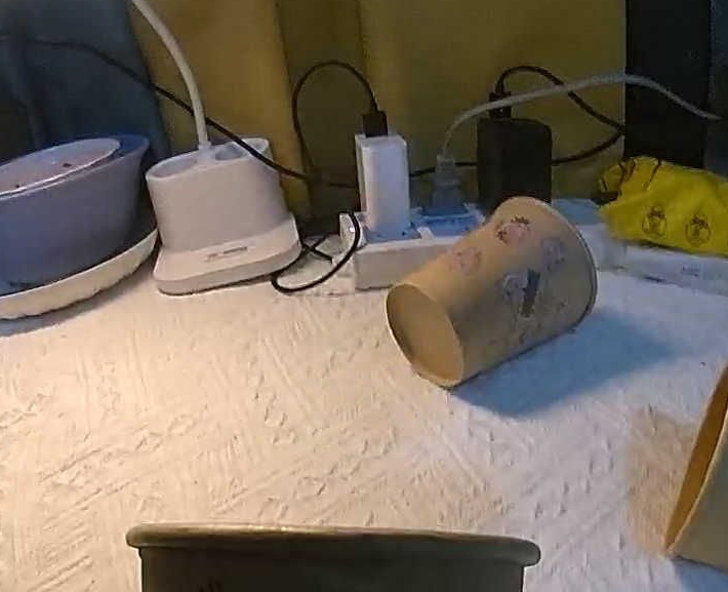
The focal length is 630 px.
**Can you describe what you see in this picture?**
A tan paper cup with printed designs lies on its side on a textured white cloth, in front of a crowded power strip, a white lamp base, a purplish bowl and a yellow curtain.

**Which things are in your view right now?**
Paper cups, a power strip with plugs, cables, a white lamp base, a bowl, a yellow printed bag, a tablecloth and a curtain.

**how far is it the white tablecloth seen at (93, 429) to the spot at (469, 71)
(in inches) Just the number.**
12.4

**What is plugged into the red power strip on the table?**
The power strip is white rather than red, and it has a white adapter, a black adapter and a grey plug in it.

**From the viewpoint of this shot, is the white tablecloth seen at (93, 429) under 7.6 inches away? Write 1 for yes and 0 for no.**
0

